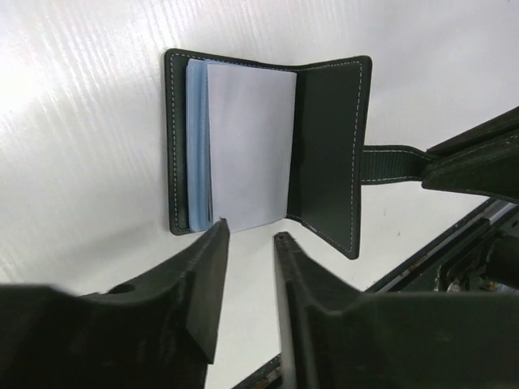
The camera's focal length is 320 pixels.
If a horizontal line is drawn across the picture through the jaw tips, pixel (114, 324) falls below it.
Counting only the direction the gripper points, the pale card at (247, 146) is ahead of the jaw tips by 2.7 in.
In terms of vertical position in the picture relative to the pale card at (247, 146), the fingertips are further down.
